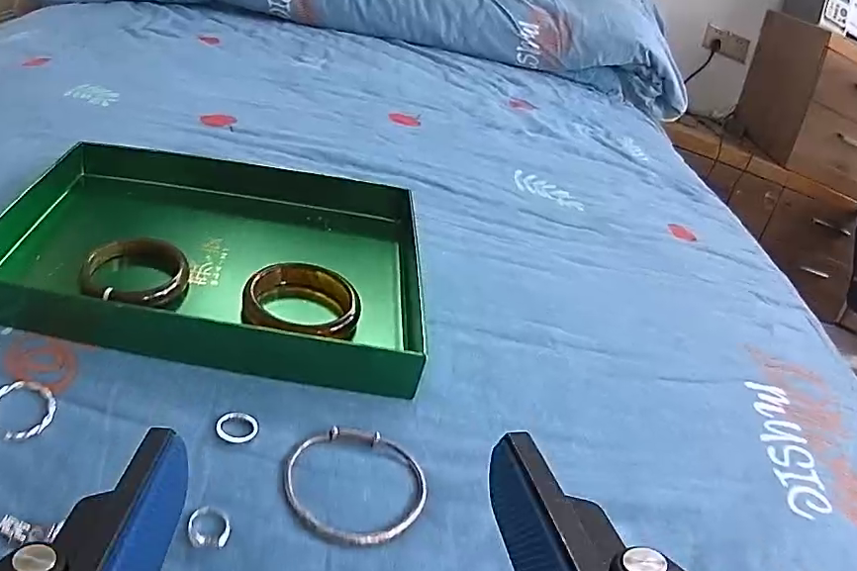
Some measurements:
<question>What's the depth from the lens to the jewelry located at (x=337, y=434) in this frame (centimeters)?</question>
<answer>Relative to the camera, the jewelry located at (x=337, y=434) sits at a depth of 31.7 centimeters.</answer>
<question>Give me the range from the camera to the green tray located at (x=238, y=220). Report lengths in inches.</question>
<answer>The range from the camera to the green tray located at (x=238, y=220) is 19.2 inches.</answer>
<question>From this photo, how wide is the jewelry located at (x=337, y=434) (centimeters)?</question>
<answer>Edge to edge, the jewelry located at (x=337, y=434) spans 7.2 centimeters.</answer>
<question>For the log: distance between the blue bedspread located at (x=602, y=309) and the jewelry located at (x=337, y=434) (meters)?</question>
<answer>The real-world distance between the blue bedspread located at (x=602, y=309) and the jewelry located at (x=337, y=434) is approximately 0.274 meters.</answer>
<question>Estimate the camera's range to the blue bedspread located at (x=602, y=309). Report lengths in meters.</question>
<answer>Looking through the camera, the blue bedspread located at (x=602, y=309) is about 0.472 meters away.</answer>
